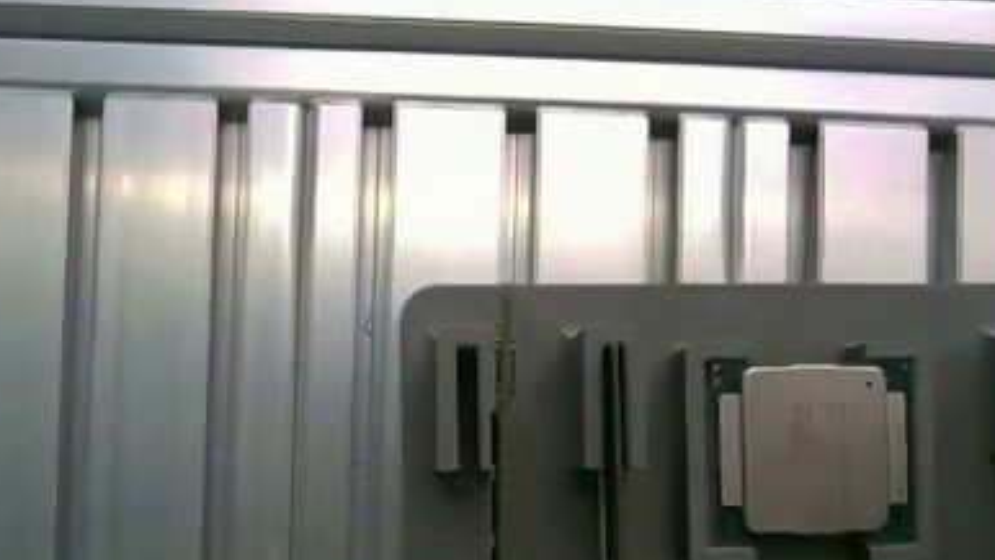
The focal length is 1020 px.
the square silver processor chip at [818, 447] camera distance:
25.9 cm
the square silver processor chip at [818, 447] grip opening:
4.2 cm
